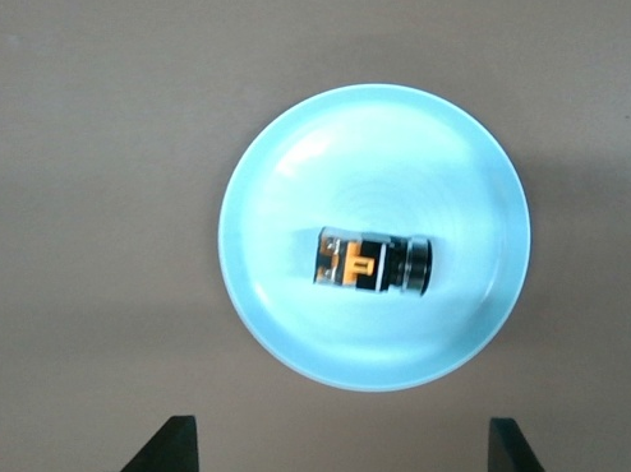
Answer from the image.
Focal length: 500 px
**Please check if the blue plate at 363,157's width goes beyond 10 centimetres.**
Yep.

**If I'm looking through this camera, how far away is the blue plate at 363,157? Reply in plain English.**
Roughly 29.7 centimetres.

